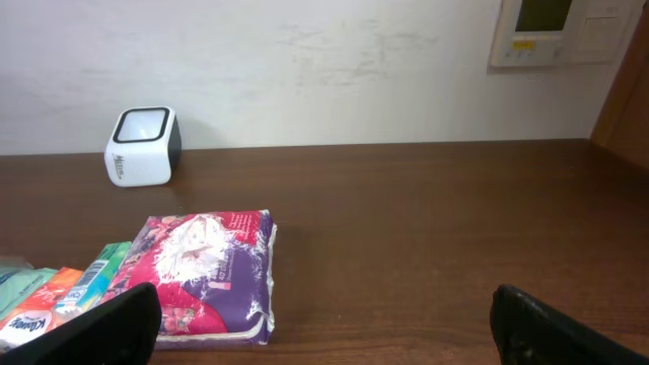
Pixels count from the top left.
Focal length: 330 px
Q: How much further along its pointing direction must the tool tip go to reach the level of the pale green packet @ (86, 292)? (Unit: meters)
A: 0.120
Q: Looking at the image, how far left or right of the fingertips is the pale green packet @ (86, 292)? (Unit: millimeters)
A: left by 182
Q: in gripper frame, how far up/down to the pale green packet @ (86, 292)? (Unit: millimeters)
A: down by 112
